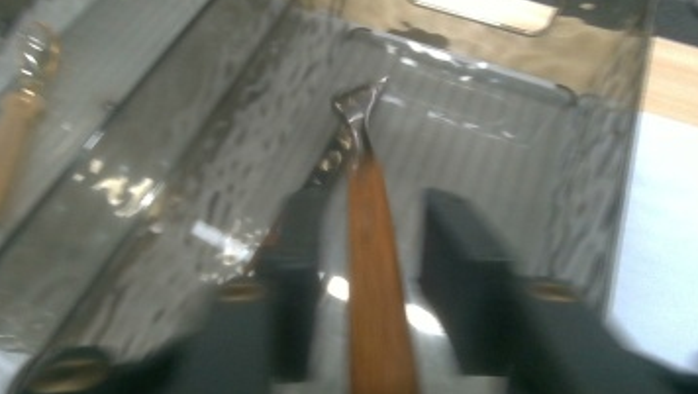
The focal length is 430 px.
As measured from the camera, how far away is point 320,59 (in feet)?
0.897

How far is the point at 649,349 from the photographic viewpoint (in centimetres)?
20.0

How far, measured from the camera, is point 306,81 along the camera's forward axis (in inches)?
10.44

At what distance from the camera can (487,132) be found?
251mm

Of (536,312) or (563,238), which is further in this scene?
(563,238)

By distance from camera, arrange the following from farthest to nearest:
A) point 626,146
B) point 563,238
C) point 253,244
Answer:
point 253,244 > point 563,238 > point 626,146

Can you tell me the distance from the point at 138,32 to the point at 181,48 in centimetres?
12.9

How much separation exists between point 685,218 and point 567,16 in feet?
0.412

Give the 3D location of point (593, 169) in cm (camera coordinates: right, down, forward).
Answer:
(10.6, -1.2, 18.8)

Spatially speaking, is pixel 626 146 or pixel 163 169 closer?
pixel 626 146

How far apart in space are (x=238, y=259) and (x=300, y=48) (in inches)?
5.73

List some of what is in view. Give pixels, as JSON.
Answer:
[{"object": "wooden handle", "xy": [375, 293]}]

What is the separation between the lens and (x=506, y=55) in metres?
0.273

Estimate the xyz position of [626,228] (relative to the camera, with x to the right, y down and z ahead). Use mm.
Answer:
(145, 16, 227)

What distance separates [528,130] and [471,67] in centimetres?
5.5

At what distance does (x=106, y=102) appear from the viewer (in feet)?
0.845

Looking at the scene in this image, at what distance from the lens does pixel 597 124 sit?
21.0 cm

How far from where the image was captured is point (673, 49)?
28.4 centimetres
